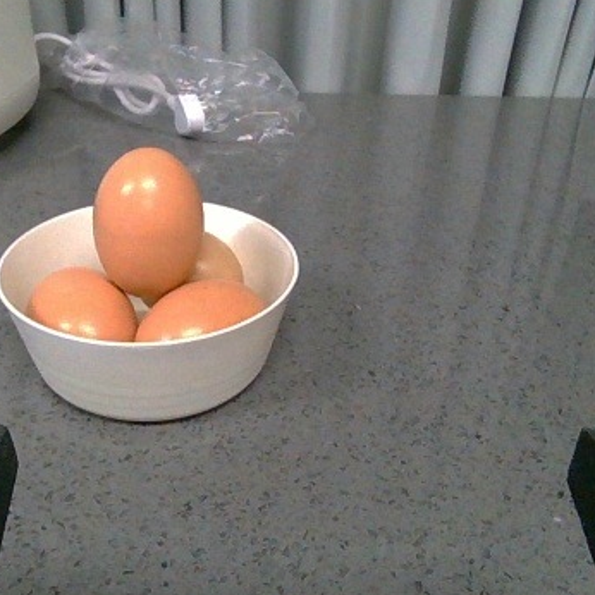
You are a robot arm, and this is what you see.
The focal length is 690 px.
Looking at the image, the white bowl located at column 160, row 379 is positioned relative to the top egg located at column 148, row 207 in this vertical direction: down.
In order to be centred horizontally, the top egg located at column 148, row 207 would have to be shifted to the right.
